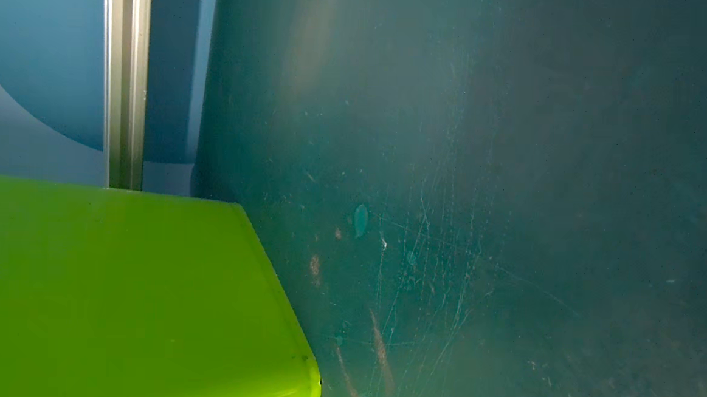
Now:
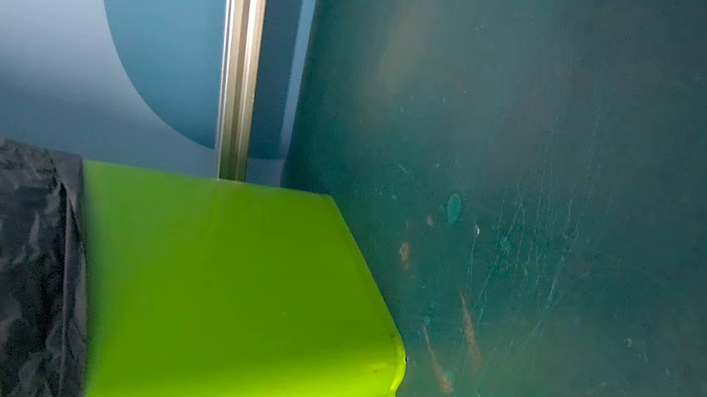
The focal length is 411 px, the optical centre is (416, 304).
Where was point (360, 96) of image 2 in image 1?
[264, 97]
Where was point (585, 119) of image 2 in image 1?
[482, 127]
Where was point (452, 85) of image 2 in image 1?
[354, 87]
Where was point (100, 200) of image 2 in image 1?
out of view
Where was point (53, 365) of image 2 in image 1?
out of view
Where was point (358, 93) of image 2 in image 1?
[263, 94]
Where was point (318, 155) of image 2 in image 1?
[226, 160]
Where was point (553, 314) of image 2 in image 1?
[460, 335]
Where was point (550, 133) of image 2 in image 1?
[449, 142]
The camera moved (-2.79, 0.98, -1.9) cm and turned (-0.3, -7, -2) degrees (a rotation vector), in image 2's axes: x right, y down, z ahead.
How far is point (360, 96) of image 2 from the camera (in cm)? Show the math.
Same point in image 1: (264, 97)
Lens distortion: small, but non-square pixels can throw off triangulation
Estimated depth: about 38.6 cm
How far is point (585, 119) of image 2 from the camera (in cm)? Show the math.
Same point in image 1: (482, 127)
Lens distortion: small, but non-square pixels can throw off triangulation
Estimated depth: about 20.7 cm
